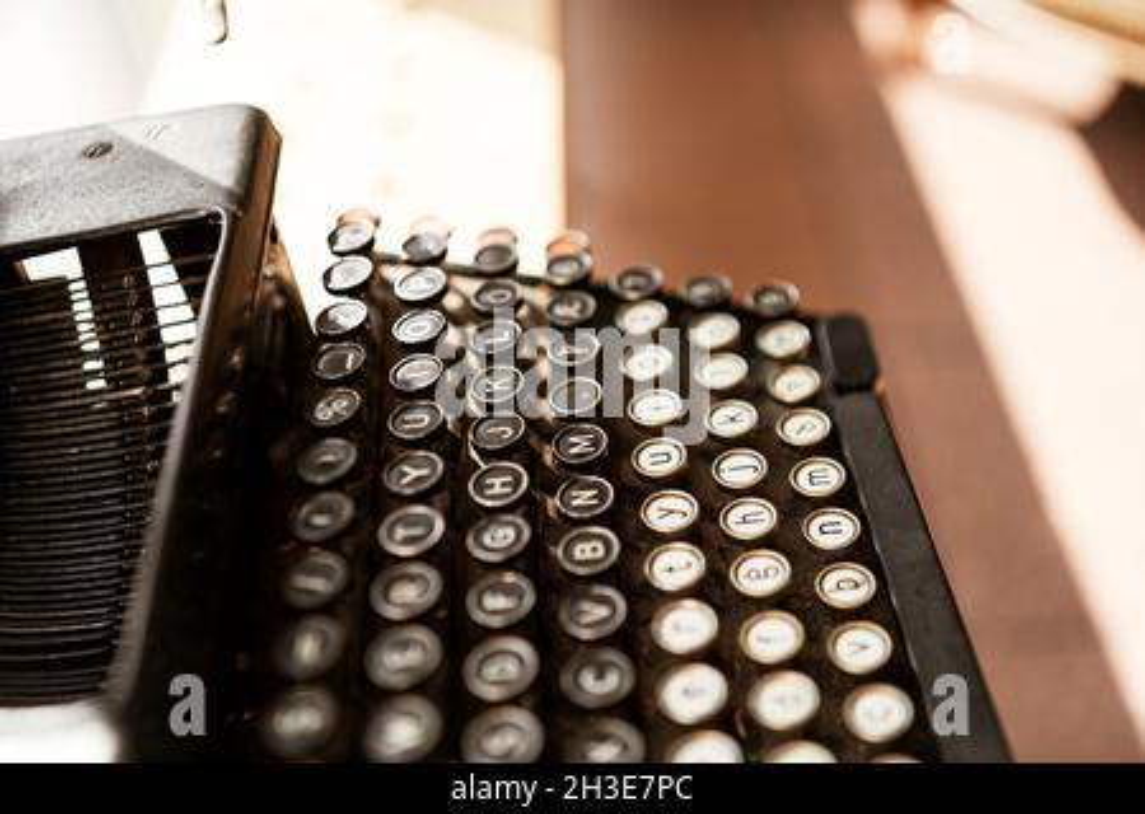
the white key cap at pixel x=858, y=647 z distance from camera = 0.352 m
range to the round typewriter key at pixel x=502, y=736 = 0.332 m
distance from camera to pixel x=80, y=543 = 0.344 m
